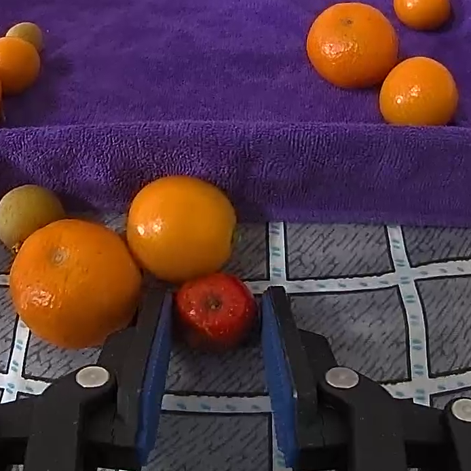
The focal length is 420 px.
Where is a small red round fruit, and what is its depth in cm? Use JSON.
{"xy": [214, 311], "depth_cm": 11.0}
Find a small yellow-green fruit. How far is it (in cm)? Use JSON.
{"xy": [28, 214], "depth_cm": 12.9}
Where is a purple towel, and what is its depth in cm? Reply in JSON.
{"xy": [196, 49], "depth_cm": 20.7}
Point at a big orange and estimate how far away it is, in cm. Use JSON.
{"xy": [74, 281], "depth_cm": 10.7}
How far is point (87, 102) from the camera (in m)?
0.19
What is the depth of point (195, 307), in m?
0.11
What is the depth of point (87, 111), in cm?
18.7
